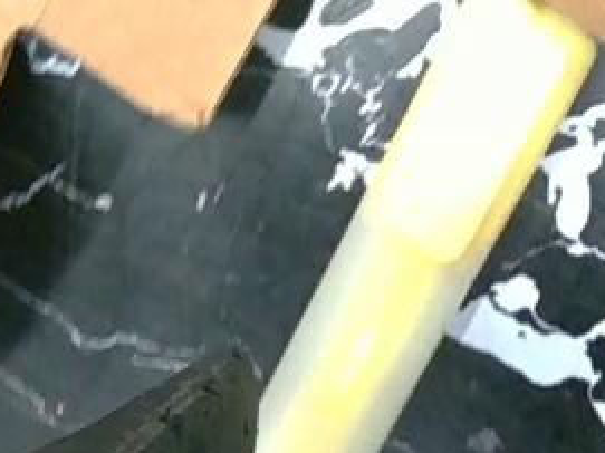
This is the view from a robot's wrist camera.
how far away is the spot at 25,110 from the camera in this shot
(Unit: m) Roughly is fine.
0.18 meters.

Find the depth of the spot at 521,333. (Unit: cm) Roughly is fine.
18 centimeters.

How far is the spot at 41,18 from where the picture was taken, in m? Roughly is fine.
0.17 meters.

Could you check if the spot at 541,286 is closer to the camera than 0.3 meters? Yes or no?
Yes.

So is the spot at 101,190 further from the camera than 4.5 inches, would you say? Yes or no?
Yes.

